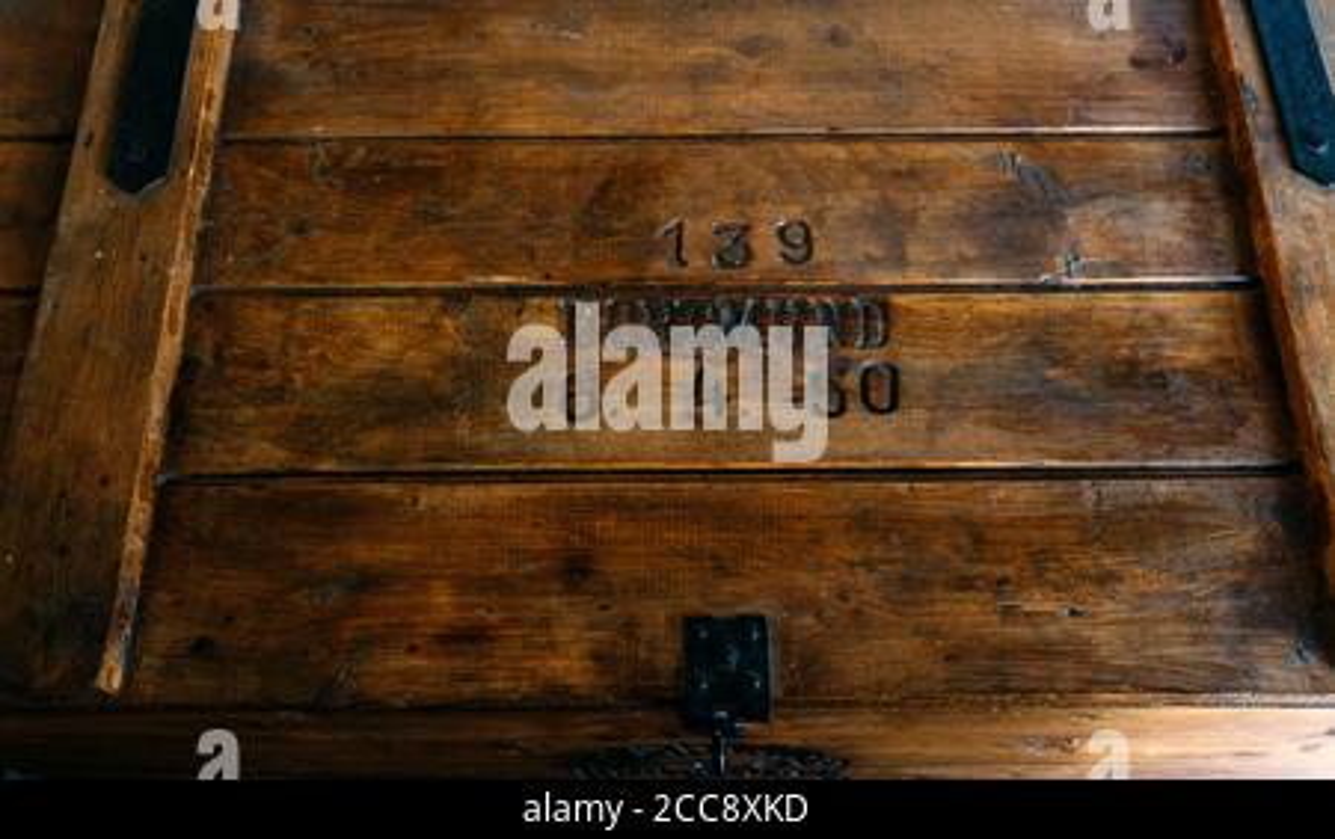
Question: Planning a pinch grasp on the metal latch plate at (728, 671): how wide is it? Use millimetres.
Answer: 41

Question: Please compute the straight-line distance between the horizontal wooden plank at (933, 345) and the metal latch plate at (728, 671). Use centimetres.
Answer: 21.4

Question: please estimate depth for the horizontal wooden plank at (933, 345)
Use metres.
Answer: 0.931

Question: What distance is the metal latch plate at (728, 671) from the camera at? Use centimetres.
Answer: 85.1

